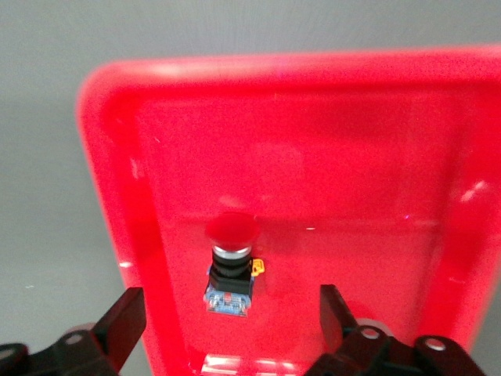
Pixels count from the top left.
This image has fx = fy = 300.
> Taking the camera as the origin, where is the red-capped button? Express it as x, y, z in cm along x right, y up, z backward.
(-1.6, -3.1, -23.5)
